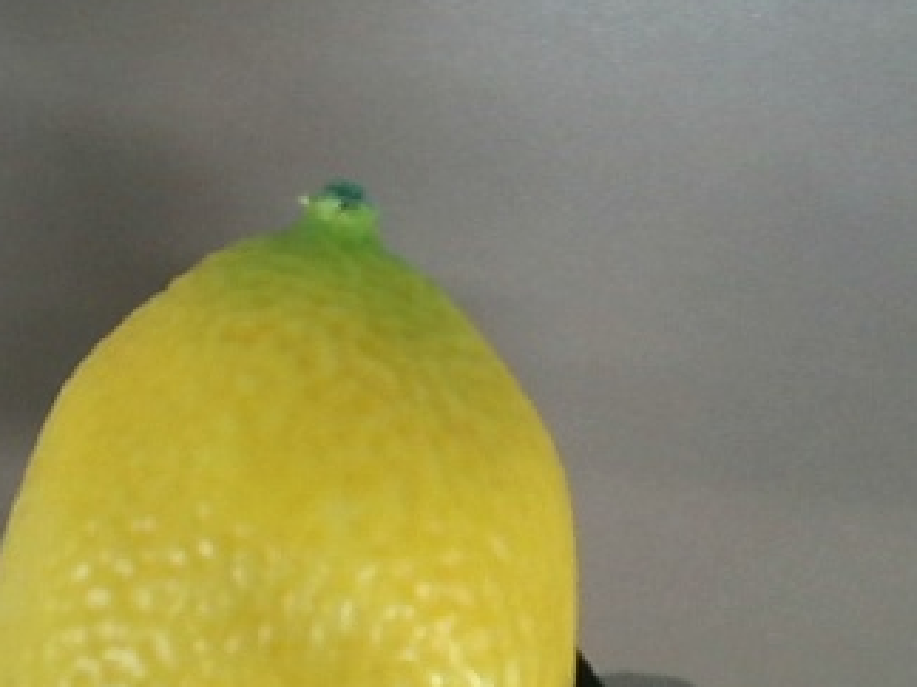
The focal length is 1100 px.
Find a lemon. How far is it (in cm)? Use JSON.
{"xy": [276, 648], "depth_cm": 8.8}
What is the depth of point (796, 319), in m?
0.273
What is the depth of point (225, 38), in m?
0.258
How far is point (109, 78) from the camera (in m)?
0.260
